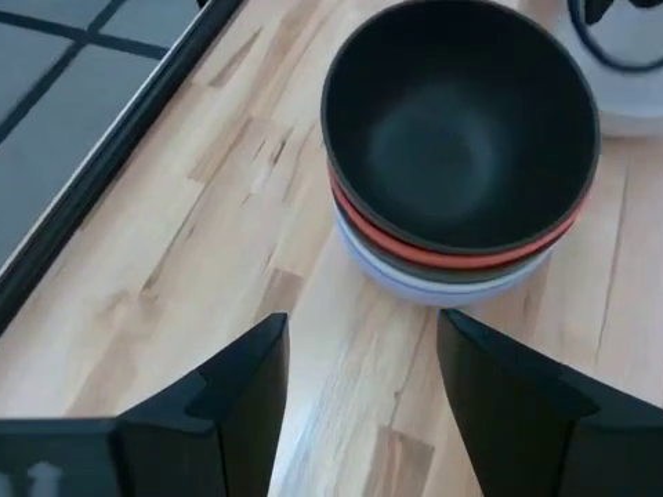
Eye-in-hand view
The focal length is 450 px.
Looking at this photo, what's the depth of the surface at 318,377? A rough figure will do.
Its depth is about 33 centimetres.
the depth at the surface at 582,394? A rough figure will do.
Around 6 centimetres.
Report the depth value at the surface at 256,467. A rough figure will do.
Roughly 7 centimetres.
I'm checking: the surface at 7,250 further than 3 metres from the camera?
no
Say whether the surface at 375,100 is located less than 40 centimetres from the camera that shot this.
yes
